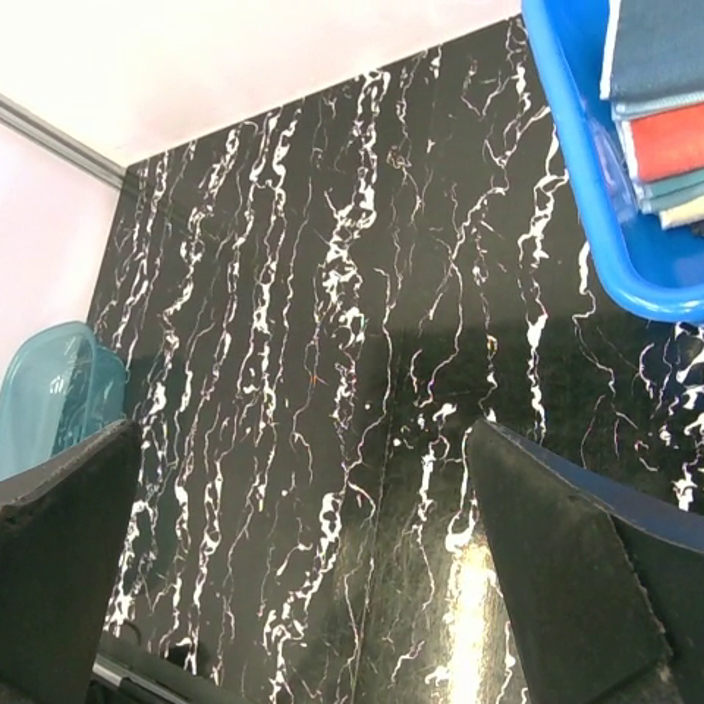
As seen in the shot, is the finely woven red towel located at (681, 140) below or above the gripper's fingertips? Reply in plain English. The finely woven red towel located at (681, 140) appears above the gripper's fingertips in the shot.
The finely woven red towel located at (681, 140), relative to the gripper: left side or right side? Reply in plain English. Horizontally, the finely woven red towel located at (681, 140) is offset from the gripper to the right.
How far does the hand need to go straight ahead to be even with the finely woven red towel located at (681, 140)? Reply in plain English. Moving straight along its axis, the tool tip reaches the level of the finely woven red towel located at (681, 140) after 0.28 m.
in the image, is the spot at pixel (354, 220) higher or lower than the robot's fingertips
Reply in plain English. In the image, the spot at pixel (354, 220) appears higher than the robot's fingertips.
